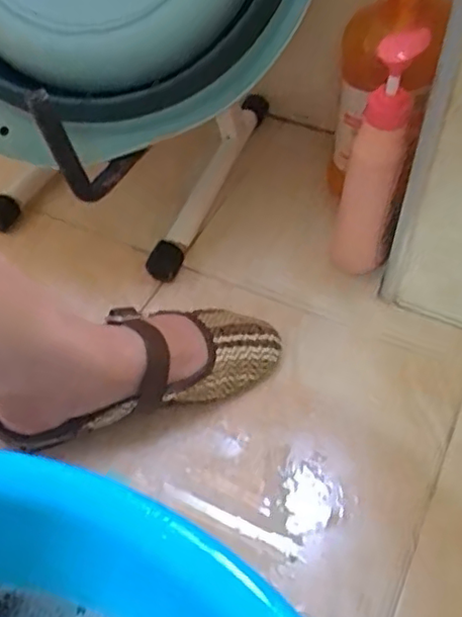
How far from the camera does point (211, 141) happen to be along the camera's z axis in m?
0.714

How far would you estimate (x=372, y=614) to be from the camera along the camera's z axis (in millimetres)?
437

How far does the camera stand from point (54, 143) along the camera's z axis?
48.6 centimetres

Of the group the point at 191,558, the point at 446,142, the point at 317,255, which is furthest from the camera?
the point at 317,255

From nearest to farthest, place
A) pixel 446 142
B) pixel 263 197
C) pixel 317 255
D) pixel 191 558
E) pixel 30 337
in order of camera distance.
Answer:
1. pixel 191 558
2. pixel 30 337
3. pixel 446 142
4. pixel 317 255
5. pixel 263 197

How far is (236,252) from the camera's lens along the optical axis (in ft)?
2.133

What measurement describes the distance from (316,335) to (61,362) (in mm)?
247

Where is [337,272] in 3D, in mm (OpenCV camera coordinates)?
(106, -36, 622)

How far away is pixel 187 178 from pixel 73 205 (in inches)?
5.63

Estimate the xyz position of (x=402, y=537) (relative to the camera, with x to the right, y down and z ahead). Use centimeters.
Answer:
(12.7, 16.9, 46.6)

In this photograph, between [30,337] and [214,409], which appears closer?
[30,337]

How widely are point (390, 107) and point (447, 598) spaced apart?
0.375m

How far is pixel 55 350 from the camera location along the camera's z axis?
439 mm

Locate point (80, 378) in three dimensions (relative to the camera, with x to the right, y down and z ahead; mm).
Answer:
(-108, 50, 452)

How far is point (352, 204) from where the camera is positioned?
0.576m

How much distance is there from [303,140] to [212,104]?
29.0 centimetres

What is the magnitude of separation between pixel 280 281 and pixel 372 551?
26.4 centimetres

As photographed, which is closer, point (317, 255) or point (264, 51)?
point (264, 51)

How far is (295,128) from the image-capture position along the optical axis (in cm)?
78.8

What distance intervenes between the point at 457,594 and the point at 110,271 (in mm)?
421

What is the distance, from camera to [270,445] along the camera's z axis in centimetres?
51.1

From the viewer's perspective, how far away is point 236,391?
0.537 m
